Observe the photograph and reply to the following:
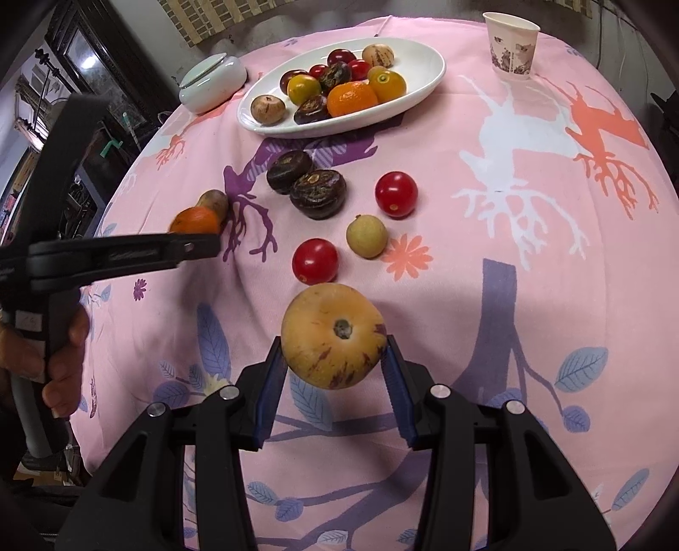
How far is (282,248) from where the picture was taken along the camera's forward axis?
0.644 feet

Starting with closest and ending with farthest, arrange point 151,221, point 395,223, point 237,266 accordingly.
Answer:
point 395,223 < point 237,266 < point 151,221

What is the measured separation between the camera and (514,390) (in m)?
0.114

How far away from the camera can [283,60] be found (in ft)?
1.144

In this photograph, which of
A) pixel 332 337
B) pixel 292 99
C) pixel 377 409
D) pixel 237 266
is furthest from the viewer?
pixel 292 99

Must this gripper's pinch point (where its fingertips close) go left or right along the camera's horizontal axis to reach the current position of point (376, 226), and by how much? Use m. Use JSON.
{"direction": "right", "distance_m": 0.023}

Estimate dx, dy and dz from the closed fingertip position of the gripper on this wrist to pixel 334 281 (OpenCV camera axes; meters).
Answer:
(-0.002, -0.034, 0.044)

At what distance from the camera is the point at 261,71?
1.164ft

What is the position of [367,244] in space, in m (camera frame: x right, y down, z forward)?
(0.019, -0.020, 0.157)

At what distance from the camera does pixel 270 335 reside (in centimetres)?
17.2

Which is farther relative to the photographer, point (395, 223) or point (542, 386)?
point (395, 223)

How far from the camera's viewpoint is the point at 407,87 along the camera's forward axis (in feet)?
0.745

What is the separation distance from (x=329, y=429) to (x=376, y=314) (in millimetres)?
83

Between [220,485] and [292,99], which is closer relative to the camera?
[220,485]

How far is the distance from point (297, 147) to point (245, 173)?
0.204 ft

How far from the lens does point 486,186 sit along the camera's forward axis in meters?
0.163

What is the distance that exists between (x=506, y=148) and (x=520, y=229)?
83 mm

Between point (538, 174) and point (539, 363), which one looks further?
point (538, 174)

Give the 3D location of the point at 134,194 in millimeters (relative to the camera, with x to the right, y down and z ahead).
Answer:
(-349, -143, 335)

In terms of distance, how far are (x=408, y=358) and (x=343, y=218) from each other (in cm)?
11.0

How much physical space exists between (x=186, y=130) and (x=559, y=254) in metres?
0.554

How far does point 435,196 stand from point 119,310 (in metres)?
0.369

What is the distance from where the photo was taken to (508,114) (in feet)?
0.581

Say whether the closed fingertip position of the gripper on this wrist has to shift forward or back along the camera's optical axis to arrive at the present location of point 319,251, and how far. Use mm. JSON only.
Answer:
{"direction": "forward", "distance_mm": 31}

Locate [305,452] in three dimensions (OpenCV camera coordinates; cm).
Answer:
(-1.9, 11.0, 13.6)

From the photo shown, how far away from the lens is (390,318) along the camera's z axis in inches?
6.04

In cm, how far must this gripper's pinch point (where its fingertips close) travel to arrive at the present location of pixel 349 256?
7.0
